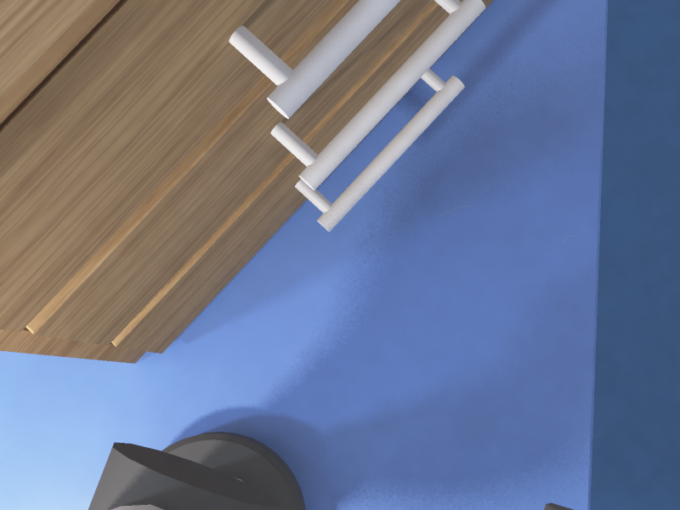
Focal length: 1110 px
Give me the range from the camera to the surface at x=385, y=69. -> roughly 25.7 inches
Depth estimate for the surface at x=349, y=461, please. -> roughly 29.6 inches
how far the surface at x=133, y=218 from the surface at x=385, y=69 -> roughly 9.0 inches
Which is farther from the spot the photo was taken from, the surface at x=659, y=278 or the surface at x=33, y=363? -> the surface at x=659, y=278
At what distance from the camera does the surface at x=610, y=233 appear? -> roughly 64.0 inches
